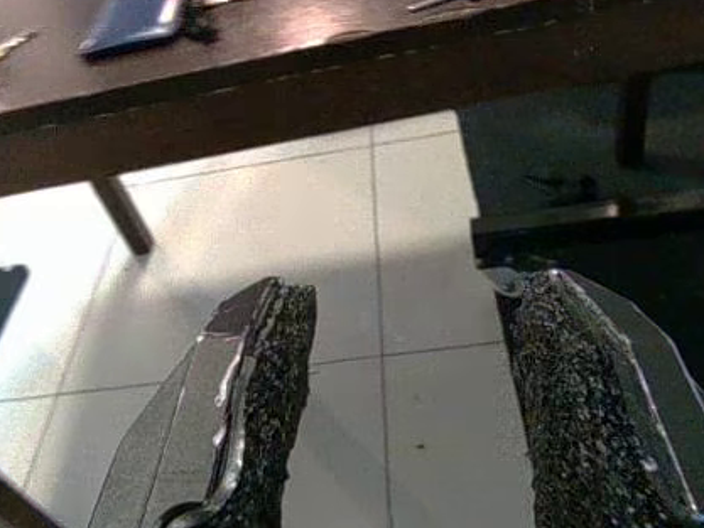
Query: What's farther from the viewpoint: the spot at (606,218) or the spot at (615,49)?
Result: spot at (606,218)
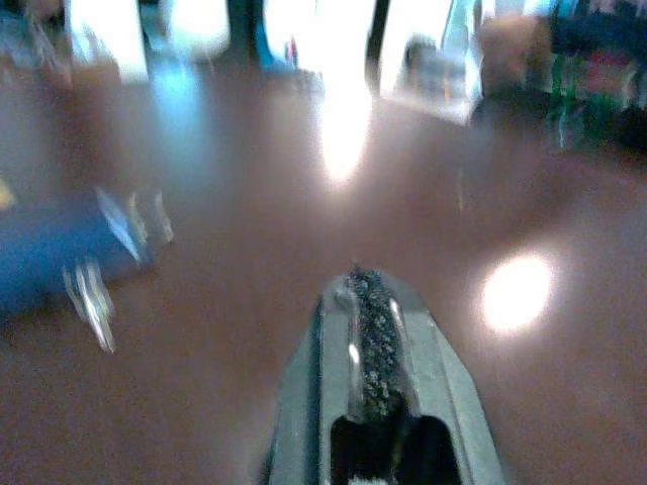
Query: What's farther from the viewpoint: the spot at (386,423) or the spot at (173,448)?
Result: spot at (173,448)
